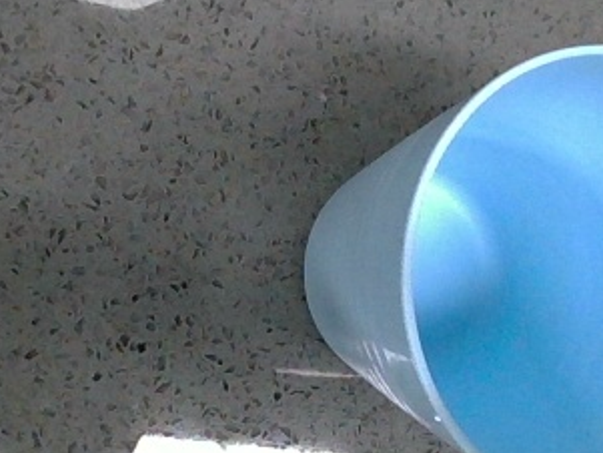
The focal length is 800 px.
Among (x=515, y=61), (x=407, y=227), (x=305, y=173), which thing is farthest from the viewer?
(x=515, y=61)

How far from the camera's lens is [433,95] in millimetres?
220

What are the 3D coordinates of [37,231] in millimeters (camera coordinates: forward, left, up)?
(185, 62, -1)

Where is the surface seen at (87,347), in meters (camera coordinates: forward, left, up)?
(0.187, 0.051, -0.029)

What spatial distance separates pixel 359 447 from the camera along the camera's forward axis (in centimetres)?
20.7

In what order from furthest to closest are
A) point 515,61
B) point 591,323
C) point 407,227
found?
point 515,61 → point 591,323 → point 407,227

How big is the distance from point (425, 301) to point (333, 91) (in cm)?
6.0

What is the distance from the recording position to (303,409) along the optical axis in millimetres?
203

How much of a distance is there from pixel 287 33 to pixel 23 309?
0.096m

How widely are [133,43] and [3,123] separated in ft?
0.123

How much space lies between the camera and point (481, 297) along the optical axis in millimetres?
209

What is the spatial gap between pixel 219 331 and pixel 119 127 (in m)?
0.056

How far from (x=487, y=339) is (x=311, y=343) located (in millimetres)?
44

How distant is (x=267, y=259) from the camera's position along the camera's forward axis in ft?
0.664

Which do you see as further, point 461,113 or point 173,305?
point 173,305

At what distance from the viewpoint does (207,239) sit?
0.198 m

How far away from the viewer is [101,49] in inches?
7.58

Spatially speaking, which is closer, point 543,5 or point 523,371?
point 523,371

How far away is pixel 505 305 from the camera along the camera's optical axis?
0.205 metres

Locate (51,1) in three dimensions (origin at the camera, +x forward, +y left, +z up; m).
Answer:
(0.189, 0.061, 0.055)

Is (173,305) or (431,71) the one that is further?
(431,71)

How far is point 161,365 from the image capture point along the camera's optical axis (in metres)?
0.192

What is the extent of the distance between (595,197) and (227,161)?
8.6 cm
